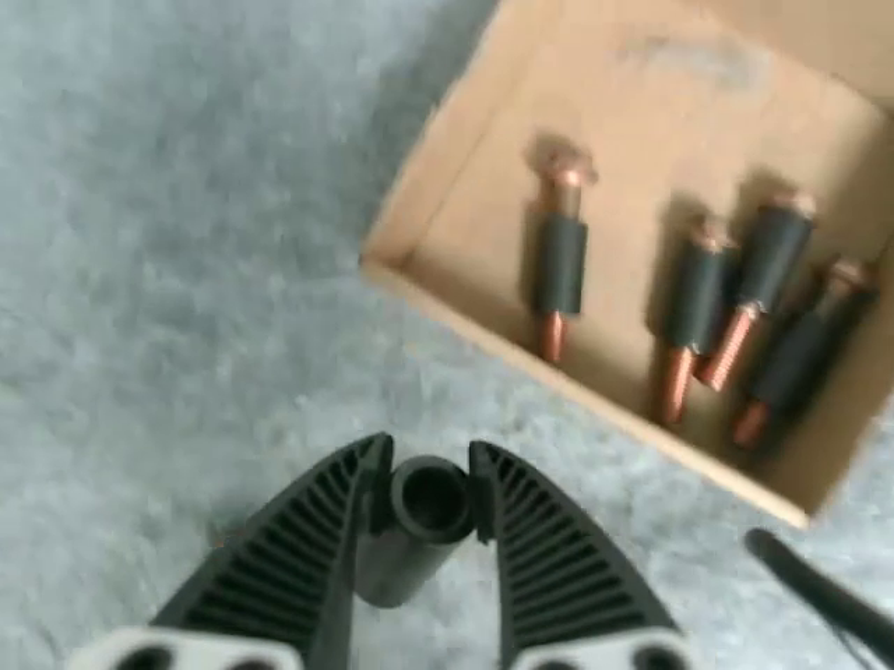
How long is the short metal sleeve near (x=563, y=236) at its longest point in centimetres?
3 centimeters.
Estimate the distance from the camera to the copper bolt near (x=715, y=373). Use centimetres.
23 centimeters.
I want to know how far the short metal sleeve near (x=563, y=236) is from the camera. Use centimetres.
23 centimeters.
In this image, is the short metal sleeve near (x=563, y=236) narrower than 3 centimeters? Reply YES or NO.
YES.
